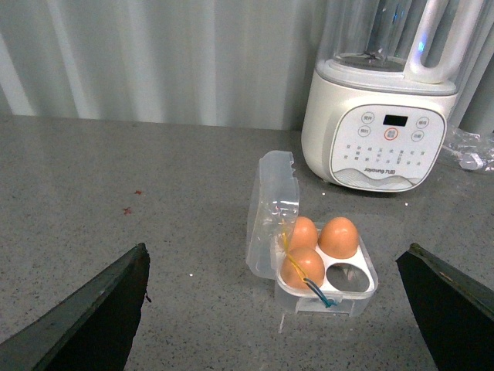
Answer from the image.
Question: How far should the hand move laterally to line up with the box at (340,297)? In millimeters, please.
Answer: 76 millimeters to the right

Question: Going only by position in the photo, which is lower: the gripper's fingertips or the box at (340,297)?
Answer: the box at (340,297)

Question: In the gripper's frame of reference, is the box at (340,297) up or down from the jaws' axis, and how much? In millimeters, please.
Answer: 155 millimeters down

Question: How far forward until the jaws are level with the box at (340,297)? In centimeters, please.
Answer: 11.6 centimeters

